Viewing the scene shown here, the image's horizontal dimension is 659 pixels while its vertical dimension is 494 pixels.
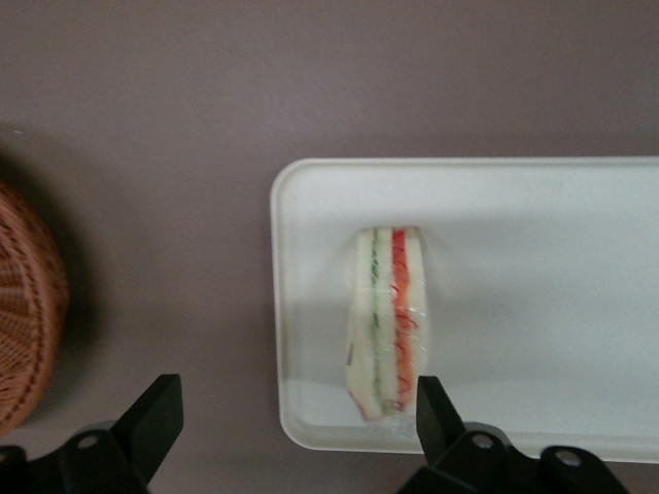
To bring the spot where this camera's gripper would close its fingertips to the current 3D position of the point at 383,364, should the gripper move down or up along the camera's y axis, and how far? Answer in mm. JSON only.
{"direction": "down", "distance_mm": 25}

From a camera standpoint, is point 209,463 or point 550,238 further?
point 209,463

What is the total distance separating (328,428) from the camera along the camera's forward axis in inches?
14.86

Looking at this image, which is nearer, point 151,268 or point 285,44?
point 285,44

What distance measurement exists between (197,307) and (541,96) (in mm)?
334

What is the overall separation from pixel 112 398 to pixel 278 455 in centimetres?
17.1

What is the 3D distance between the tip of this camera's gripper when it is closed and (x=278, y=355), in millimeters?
203

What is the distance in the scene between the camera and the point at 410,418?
0.266 m

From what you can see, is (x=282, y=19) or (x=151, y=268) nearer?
(x=282, y=19)

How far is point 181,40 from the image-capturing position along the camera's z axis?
1.026ft

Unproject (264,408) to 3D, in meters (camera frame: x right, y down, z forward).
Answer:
(-0.065, 0.149, 0.381)

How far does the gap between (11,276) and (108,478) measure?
0.354m

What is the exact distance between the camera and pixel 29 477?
9.8cm

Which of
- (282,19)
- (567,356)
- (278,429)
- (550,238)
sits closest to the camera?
(282,19)

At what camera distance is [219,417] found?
1.269ft

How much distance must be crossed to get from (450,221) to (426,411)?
0.223 meters

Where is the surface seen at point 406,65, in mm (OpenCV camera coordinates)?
(57, -144, 305)

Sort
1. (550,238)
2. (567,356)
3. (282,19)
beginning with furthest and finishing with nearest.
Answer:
(567,356) > (550,238) > (282,19)

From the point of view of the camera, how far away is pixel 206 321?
14.37 inches

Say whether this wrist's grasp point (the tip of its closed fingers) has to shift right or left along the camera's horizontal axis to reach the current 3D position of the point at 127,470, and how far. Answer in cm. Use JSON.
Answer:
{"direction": "left", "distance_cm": 3.3}

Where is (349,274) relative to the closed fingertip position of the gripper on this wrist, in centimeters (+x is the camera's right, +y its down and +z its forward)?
(2.7, -3.4, 18.0)

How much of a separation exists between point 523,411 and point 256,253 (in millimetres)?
279

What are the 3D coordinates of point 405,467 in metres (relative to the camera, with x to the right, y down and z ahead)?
(0.071, 0.209, 0.385)

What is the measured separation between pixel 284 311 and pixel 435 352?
13.9cm

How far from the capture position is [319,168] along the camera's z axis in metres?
0.325

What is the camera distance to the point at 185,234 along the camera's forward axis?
347 millimetres

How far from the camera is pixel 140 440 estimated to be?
0.116 meters
